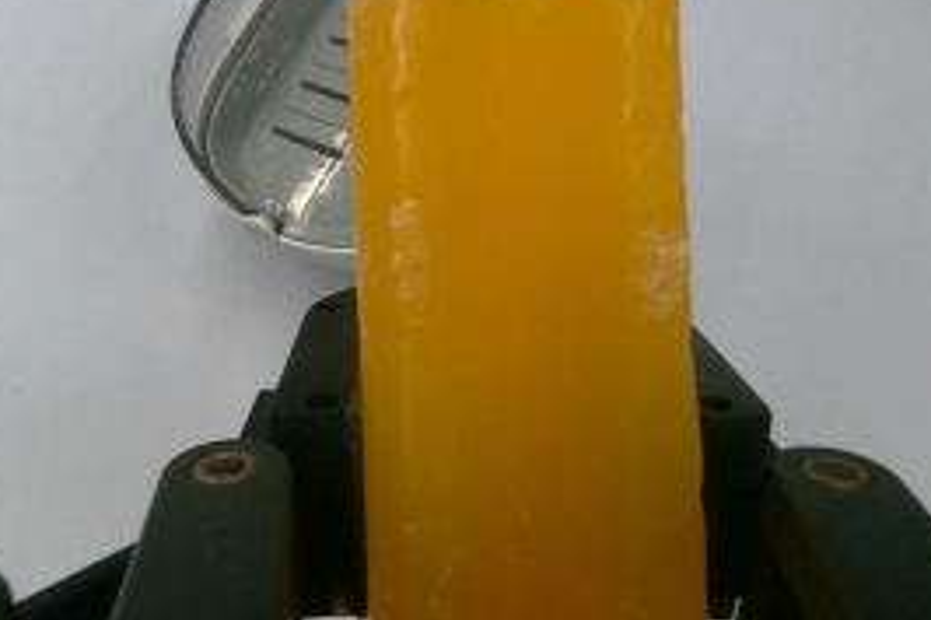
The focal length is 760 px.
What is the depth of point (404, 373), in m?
0.07
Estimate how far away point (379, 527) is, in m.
0.08
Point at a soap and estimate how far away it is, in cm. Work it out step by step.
Pixel: (523, 236)
Opposite edges: (360, 376), (689, 366)
Apparent size = sqrt((689 - 360)^2 + (376 - 366)^2) = 329 px
Actual size: about 3.3 cm
Depth = focal length * actual size / apparent size = 760 * 3.3 / 329 = 7.6 cm
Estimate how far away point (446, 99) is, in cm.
7.6
